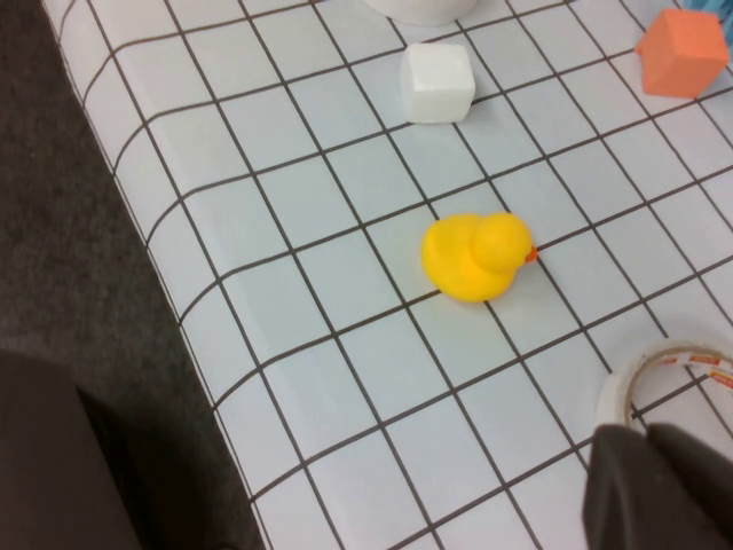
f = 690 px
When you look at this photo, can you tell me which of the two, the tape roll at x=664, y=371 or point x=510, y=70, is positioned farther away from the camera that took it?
Looks like point x=510, y=70.

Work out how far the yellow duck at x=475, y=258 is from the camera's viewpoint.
About 0.348 meters.

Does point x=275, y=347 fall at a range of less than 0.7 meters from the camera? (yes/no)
Yes

